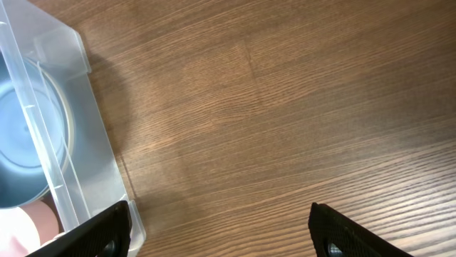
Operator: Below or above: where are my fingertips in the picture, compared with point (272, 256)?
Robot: The fingertips appear above point (272, 256) in the picture.
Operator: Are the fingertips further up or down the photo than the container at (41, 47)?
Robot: In the photo, the fingertips appear further down.
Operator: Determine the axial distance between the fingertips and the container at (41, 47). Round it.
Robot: The container at (41, 47): 0.20 metres.
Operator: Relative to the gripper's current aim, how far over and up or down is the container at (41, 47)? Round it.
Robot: 0.21 metres to the left and 0.05 metres up, roughly.
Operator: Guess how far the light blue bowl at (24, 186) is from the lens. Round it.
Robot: That's 0.32 metres.
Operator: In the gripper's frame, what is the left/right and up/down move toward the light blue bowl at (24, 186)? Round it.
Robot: Aligning the claw with the light blue bowl at (24, 186) in the tool frame takes 0.28 metres to the left and 0.14 metres down.
